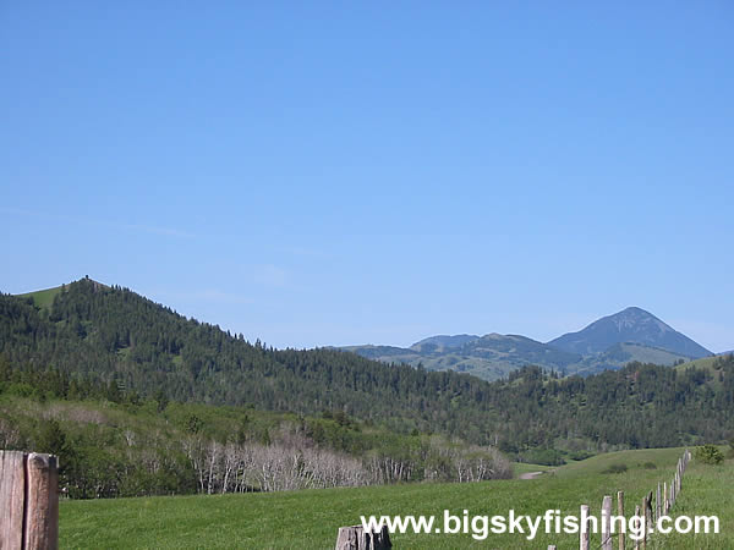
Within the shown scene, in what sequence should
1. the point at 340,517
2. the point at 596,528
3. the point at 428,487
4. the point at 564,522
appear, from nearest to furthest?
the point at 596,528, the point at 564,522, the point at 340,517, the point at 428,487

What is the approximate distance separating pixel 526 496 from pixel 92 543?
25.5m

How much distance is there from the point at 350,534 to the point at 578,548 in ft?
50.7

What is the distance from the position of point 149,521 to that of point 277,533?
41.3 feet

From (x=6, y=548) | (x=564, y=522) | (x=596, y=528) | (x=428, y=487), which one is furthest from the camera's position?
(x=428, y=487)

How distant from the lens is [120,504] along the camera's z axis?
202ft

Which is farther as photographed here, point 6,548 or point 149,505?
point 149,505

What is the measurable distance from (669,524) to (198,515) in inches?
1420

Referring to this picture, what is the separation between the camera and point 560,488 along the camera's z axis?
5881 centimetres

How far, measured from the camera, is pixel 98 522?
49.4 m

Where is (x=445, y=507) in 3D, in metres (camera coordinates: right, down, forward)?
(4.55, 13.43, 48.84)

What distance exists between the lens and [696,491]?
3731cm

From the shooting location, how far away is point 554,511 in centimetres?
3850

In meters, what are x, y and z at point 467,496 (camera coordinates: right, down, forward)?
(6.76, 14.86, 56.72)

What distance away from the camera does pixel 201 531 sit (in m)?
44.1

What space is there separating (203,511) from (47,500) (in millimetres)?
53857

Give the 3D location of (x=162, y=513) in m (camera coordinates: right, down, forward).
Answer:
(-12.93, 15.09, 53.47)

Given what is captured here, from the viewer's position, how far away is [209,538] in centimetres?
3994

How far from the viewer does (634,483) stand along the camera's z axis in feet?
176

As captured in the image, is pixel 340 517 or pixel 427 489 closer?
pixel 340 517

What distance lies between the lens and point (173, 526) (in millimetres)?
46781

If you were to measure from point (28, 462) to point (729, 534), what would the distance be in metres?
21.5

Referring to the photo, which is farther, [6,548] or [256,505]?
[256,505]
